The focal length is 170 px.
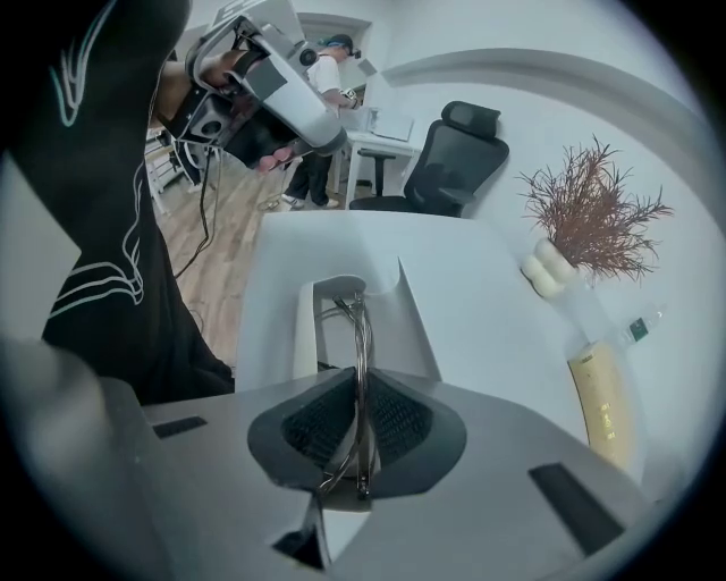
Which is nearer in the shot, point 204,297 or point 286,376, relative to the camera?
point 286,376

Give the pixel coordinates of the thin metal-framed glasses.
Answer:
(361, 335)

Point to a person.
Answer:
(323, 68)

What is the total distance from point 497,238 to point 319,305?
40.9 centimetres

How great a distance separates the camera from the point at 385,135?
48.99 inches

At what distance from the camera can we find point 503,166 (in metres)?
0.626

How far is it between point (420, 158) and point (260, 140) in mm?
1224

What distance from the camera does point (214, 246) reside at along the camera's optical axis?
3.735 ft

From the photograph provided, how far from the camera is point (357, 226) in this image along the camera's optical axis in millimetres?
250

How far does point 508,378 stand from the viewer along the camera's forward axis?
136mm

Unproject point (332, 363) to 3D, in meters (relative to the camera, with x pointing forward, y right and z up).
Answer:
(0.131, -0.024, -0.063)

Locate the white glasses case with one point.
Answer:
(304,329)

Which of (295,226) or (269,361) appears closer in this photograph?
(269,361)

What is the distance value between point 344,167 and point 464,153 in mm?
1850

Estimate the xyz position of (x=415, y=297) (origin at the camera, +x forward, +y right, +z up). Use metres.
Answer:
(0.184, 0.060, -0.013)

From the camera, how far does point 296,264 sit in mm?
186

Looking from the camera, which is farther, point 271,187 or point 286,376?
point 271,187

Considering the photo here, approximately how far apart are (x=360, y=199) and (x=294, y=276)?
0.977m

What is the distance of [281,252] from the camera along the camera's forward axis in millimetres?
194

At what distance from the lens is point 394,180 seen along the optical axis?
1.387m
